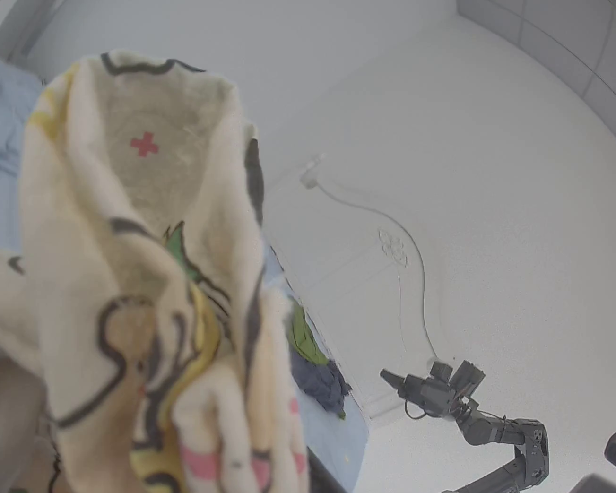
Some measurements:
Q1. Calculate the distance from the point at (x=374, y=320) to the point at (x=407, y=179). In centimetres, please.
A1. 76.7

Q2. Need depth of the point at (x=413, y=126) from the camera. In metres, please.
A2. 1.416

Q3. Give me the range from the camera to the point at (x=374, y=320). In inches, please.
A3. 46.7

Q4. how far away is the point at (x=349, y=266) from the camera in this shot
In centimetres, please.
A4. 130.0

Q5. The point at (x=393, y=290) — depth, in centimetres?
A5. 119.8

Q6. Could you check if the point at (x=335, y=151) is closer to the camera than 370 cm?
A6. yes

